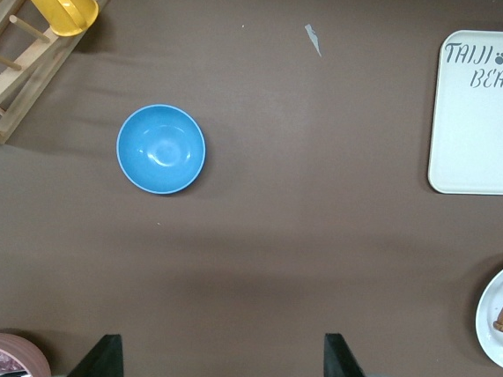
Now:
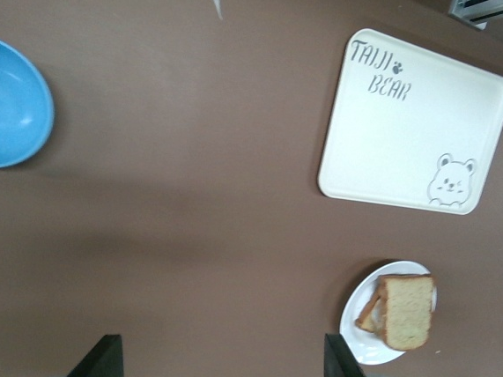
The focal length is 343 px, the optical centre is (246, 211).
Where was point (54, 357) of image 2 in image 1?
[211, 343]
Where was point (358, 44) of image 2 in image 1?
[451, 46]
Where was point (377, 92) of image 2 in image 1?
[481, 86]
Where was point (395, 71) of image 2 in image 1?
[499, 62]
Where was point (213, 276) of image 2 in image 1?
[336, 274]
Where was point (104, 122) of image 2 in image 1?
[238, 152]
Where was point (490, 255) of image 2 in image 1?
out of view
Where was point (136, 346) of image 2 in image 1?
[274, 338]
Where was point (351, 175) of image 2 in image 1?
[464, 170]
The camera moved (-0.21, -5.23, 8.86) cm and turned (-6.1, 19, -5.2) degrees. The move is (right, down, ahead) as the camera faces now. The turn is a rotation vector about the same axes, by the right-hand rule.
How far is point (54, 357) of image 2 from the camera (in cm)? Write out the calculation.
In image 1: (211, 343)
Lens distortion: small
With the camera's turn undone = (211, 343) rotated by (6.1, -19, 5.2) degrees = (79, 304)
Disparity in y = 304 − 357 = -53 px
Pixels from centre = 304 − 211 = 93 px
Depth = (focal length × move down − pixels from centre × move ahead) ÷ disparity = (343 × (-5.23) − 93 × 8.86) ÷ (-53) = (-1793.89 − 823.98) ÷ (-53) = -2617.87 ÷ (-53) = 49.4 cm
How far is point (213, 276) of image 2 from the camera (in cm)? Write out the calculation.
In image 1: (336, 274)
Lens distortion: small
With the camera's turn undone = (336, 274) rotated by (6.1, -19, 5.2) degrees = (216, 238)
Disparity in y = 238 − 276 = -38 px
Pixels from centre = 238 − 211 = 27 px
Depth = (focal length × move down − pixels from centre × move ahead) ÷ disparity = (343 × (-5.23) − 27 × 8.86) ÷ (-38) = (-1793.89 − 239.22) ÷ (-38) = -2033.11 ÷ (-38) = 53.5 cm
